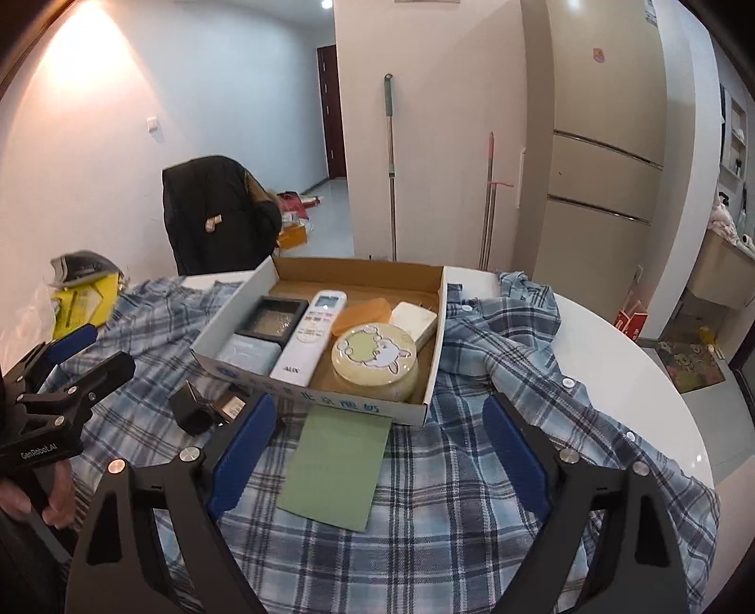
Destination is the white AUX remote. Moving the box at x=297, y=278 there: closer to the camera or farther from the camera?
closer
Is the round cartoon tin at x=373, y=357 narrower than 5 in or not?
Yes
would the round cartoon tin at x=373, y=357 travel farther from the camera or closer to it on its way to the box at x=297, y=278?
farther
